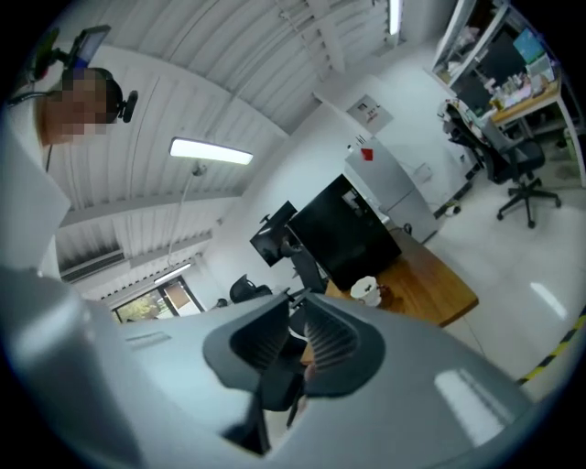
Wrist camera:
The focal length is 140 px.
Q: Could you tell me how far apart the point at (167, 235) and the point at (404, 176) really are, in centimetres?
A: 436.3 centimetres.
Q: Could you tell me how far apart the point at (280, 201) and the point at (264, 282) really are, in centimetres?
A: 204.3 centimetres.
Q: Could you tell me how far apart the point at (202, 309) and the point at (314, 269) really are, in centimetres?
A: 496.8 centimetres.
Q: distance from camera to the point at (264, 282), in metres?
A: 3.284 metres.
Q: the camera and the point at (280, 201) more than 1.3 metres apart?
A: Yes.
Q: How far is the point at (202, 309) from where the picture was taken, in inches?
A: 154.0 inches.
